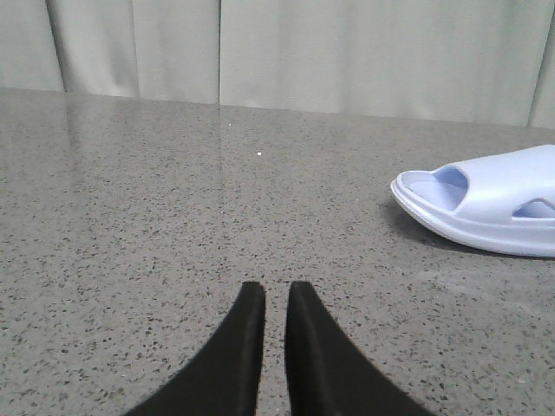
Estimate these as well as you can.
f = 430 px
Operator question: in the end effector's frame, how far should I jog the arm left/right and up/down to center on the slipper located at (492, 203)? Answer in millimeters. 146 mm right, then 37 mm down
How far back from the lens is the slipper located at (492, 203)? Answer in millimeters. approximately 289 mm
